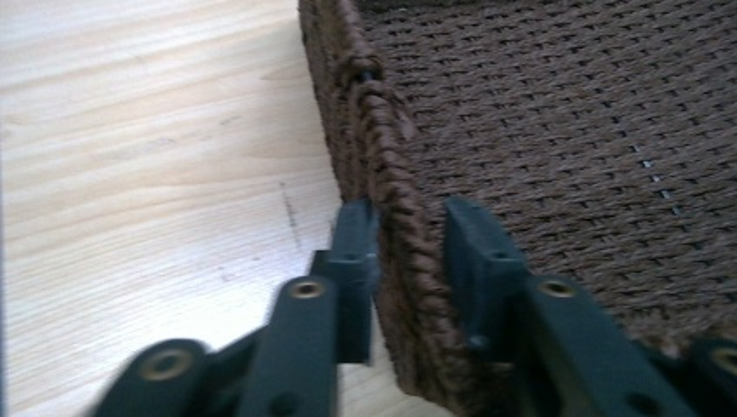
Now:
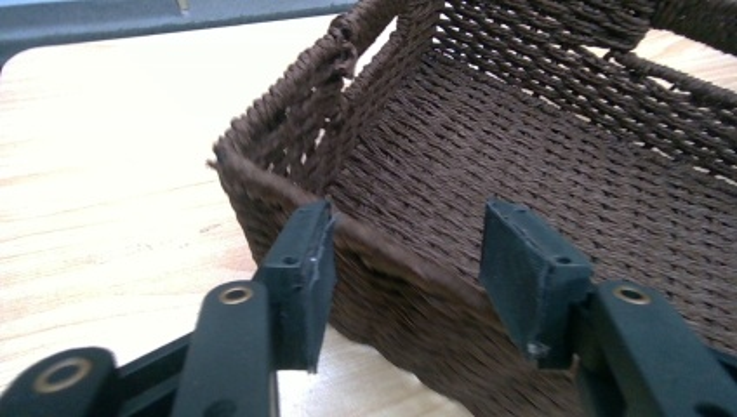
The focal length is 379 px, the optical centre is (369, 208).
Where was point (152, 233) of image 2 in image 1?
[173, 128]
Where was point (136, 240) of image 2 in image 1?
[158, 135]
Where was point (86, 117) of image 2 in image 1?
[88, 19]
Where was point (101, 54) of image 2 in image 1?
out of view
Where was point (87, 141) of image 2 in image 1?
[94, 43]
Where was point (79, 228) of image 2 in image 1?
[100, 127]
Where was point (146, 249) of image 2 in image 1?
[170, 143]
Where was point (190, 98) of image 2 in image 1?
out of view
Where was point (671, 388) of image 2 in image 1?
on the gripper
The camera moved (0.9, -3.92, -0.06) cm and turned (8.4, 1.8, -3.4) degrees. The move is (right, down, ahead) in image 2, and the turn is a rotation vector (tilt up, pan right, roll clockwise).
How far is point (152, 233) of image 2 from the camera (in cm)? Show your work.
In image 1: (173, 128)
Lens distortion: small
Corrected for the turn = (173, 128) rotated by (-8.4, -1.8, 3.4) degrees = (166, 172)
Parallax in y = 172 - 233 = -61 px
Pixels from centre = 172 - 208 = -36 px
Depth = (focal length · move down - pixels from centre · move ahead) / parallax = (379 · (-3.92) - (-36) · (-0.06)) / (-61) = (-1485.68 - 2.16) / (-61) = -1487.84 / (-61) = 24.4 cm
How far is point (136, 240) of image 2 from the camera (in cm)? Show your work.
In image 1: (158, 135)
Lens distortion: small
Corrected for the turn = (158, 135) rotated by (-8.4, -1.8, 3.4) degrees = (150, 178)
Parallax in y = 178 - 240 = -62 px
Pixels from centre = 178 - 208 = -30 px
Depth = (focal length · move down - pixels from centre · move ahead) / parallax = (379 · (-3.92) - (-30) · (-0.06)) / (-62) = (-1485.68 - 1.8) / (-62) = -1487.48 / (-62) = 24.0 cm
